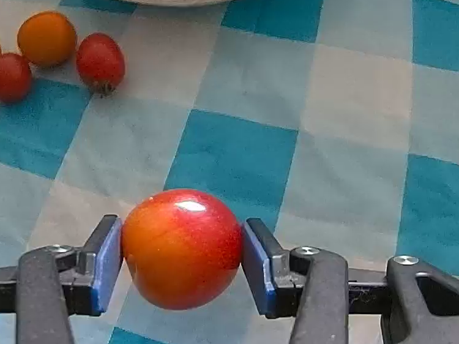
The way the orange fruit seen at (46, 38) must go, vertically in the frame, to land at the red-orange round fruit seen at (182, 237) is down.
Since the orange fruit seen at (46, 38) won't move, the red-orange round fruit seen at (182, 237) must go to the left in the image to meet it.
the depth move for the orange fruit seen at (46, 38) to reach the red-orange round fruit seen at (182, 237), relative to the camera, is closer
